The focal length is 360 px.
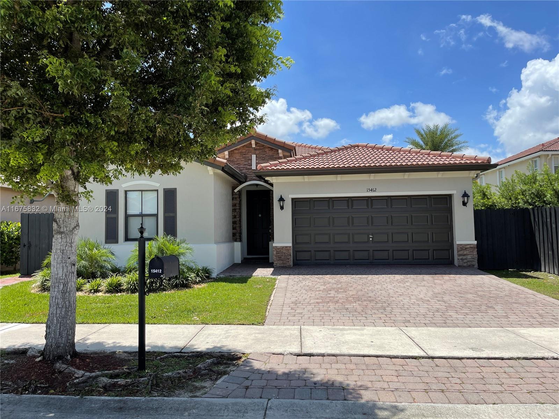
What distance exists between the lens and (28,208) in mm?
15398

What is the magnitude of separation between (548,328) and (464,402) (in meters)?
3.57

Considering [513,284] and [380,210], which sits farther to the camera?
[380,210]

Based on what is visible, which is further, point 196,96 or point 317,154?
point 317,154

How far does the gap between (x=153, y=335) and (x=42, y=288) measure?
5.64m

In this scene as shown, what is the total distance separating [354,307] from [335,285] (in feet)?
6.47

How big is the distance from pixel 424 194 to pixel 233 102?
916 centimetres

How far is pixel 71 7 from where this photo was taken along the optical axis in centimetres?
377

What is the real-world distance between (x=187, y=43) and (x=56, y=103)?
1827 mm

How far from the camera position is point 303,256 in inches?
495

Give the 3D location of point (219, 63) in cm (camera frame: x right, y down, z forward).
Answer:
(-76, -185, 459)

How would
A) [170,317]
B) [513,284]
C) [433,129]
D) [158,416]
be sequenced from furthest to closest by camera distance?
[433,129], [513,284], [170,317], [158,416]

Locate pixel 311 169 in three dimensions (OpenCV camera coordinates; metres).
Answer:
(1.03, -1.30, 11.86)

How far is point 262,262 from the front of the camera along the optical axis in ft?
47.1

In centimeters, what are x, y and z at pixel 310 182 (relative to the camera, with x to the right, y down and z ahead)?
(106, -94, 1247)

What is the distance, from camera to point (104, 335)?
19.2ft

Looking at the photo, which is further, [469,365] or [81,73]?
[469,365]

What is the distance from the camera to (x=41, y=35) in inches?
161

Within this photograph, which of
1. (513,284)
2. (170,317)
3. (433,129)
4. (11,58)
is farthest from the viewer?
(433,129)

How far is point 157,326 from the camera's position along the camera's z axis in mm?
6332

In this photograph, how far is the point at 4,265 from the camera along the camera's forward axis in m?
13.5

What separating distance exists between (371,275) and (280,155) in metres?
6.86

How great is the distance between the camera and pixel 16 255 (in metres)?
13.4
